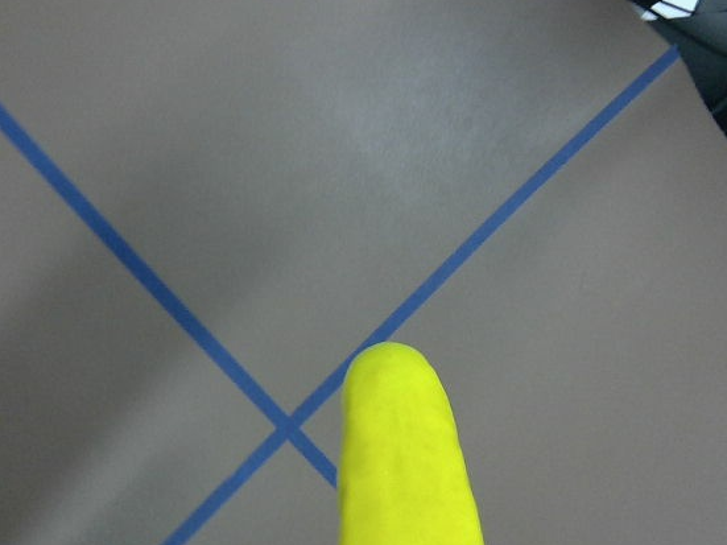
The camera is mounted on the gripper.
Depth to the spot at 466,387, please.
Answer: 42.3 centimetres
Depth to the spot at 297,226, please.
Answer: 39.7 centimetres
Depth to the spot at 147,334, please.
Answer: 37.0 centimetres
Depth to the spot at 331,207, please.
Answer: 40.4 centimetres
